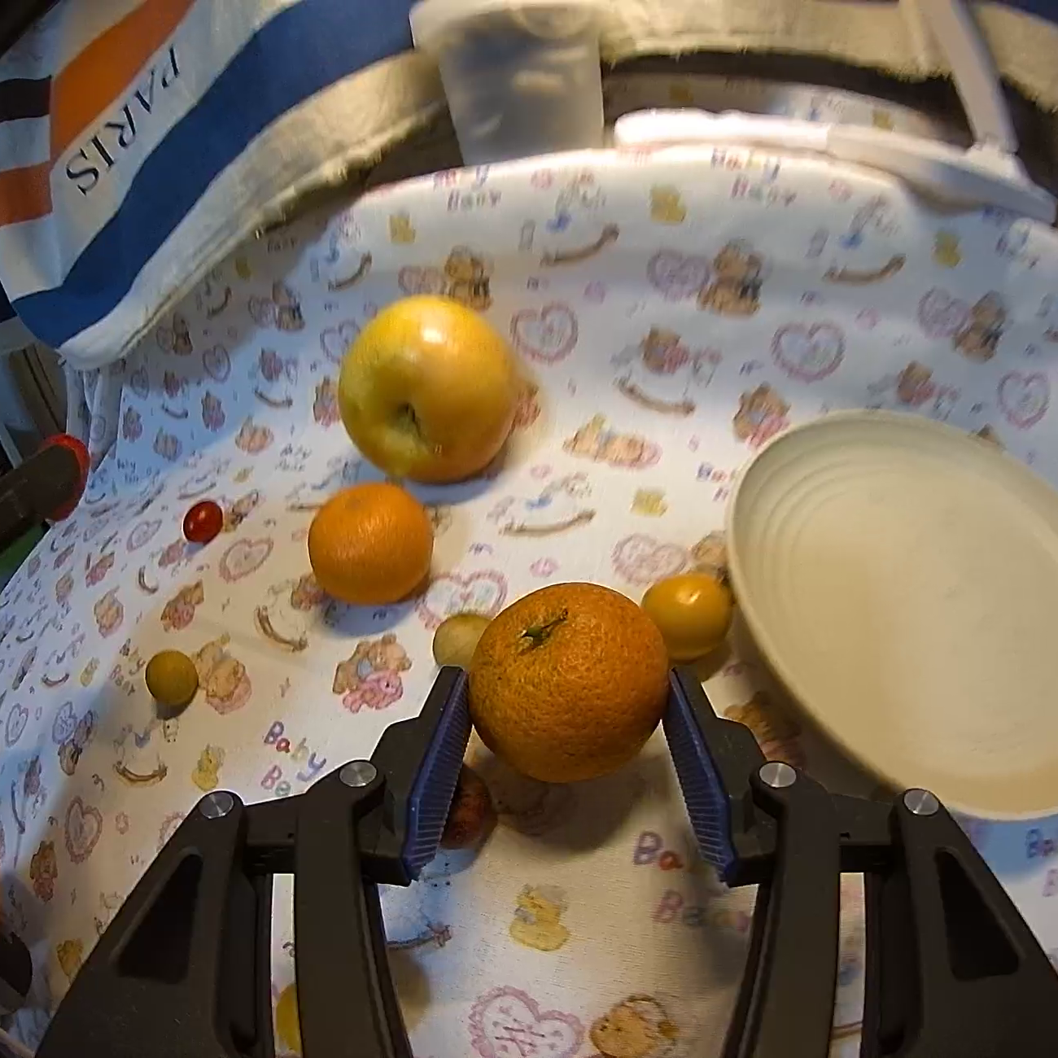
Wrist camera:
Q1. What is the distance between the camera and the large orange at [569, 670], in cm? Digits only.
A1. 10.1

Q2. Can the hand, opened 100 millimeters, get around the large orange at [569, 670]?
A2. yes

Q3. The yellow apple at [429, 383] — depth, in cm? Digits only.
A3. 19.5

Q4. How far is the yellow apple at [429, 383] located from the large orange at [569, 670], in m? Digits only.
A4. 0.145

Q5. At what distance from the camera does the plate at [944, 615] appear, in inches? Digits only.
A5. 5.8

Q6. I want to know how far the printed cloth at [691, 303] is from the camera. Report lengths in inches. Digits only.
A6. 8.2

